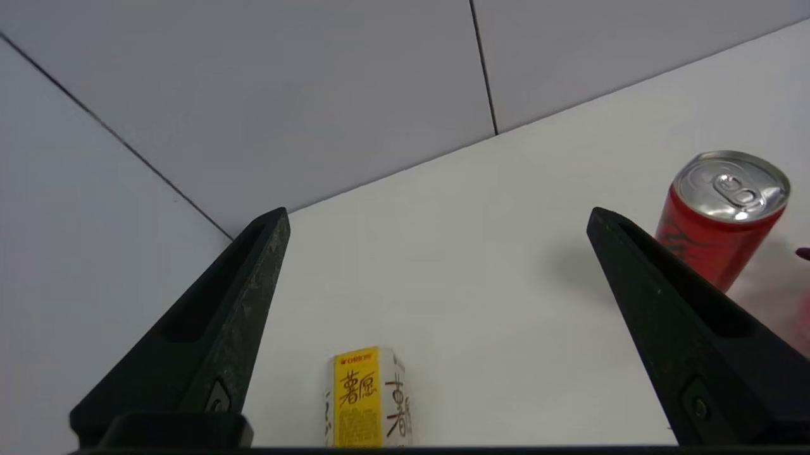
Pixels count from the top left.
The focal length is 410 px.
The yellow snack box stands 0.064 metres high.
